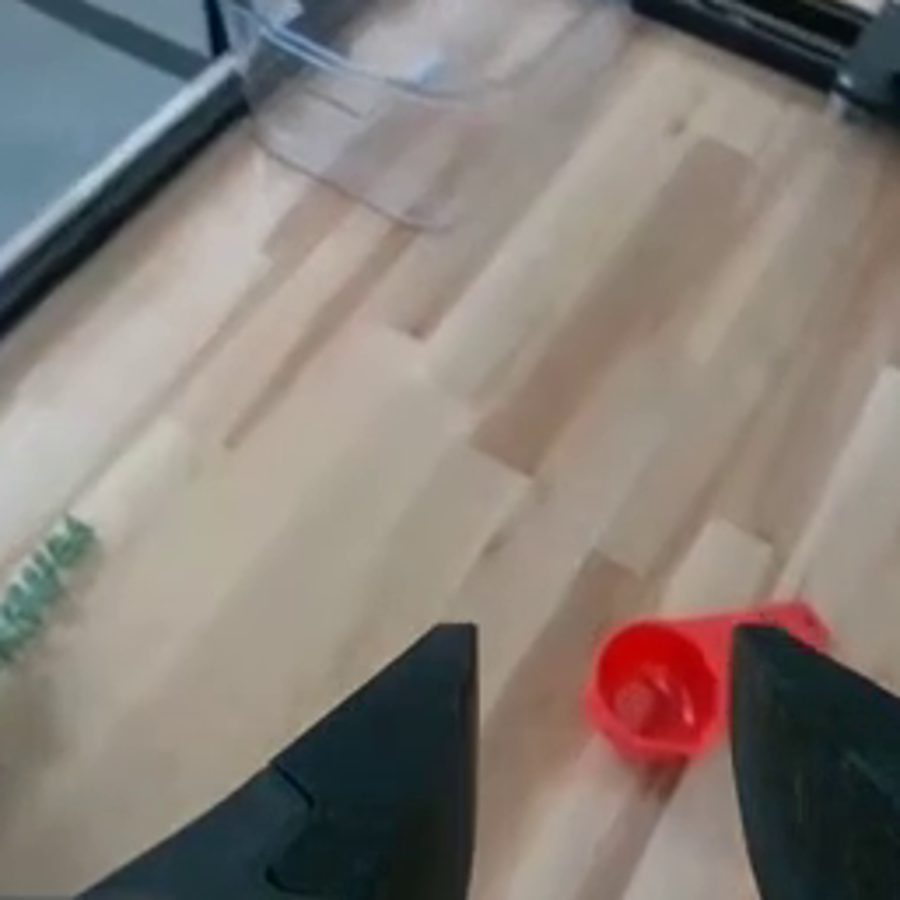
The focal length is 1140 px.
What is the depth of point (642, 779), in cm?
49.9
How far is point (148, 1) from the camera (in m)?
2.03
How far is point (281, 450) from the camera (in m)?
0.57
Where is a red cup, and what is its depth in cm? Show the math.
Position in the image: (660, 677)
Edge pixels: (699, 616), (716, 741)
Size in the image = sqrt((716 - 699)^2 + (741 - 616)^2) = 126 px
Actual size ≈ 5.6 cm
Distance from the camera = focal length * actual size / size in the image = 1140 * 5.6 / 126 = 50.7 cm
